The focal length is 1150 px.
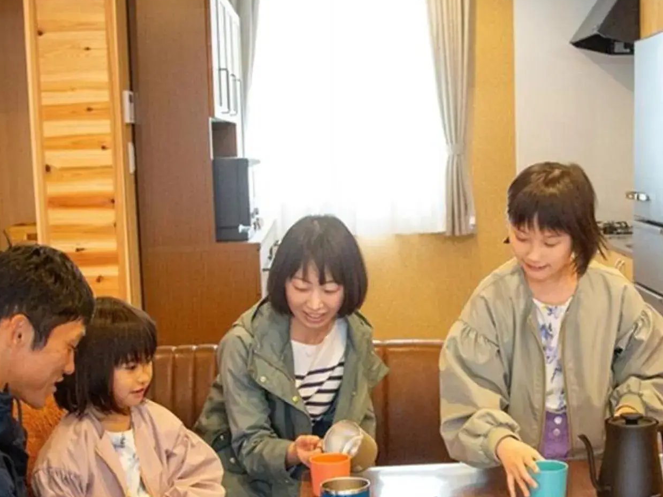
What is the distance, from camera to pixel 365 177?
23.4 ft

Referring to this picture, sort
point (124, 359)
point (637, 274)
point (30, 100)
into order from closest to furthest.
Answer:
point (124, 359), point (30, 100), point (637, 274)

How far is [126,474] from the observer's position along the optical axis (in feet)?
7.91

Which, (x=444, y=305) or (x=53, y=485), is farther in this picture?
(x=444, y=305)

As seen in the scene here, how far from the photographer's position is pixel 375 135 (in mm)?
7133

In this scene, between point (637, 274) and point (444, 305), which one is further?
point (444, 305)

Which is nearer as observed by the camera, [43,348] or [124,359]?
[43,348]

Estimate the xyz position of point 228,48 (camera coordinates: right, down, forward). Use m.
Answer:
(-0.48, -0.94, 5.56)

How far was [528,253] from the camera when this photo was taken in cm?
238

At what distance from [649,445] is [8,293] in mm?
1147

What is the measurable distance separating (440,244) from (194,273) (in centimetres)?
273

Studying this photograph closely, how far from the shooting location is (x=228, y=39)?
18.2 feet

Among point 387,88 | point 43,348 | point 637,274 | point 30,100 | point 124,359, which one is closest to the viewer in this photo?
point 43,348

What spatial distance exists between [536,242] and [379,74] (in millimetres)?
4889

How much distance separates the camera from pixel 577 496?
2138 millimetres

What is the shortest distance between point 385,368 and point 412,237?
171 inches

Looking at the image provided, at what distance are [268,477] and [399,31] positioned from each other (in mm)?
4820

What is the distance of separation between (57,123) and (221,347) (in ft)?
6.39

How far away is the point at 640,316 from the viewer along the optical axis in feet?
7.94

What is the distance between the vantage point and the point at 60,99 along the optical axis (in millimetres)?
4429

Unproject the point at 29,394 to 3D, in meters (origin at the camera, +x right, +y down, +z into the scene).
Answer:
(-0.52, 0.26, 2.04)

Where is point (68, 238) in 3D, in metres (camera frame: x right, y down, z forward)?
(-0.99, -0.03, 4.45)

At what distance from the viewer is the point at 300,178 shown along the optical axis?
716 cm
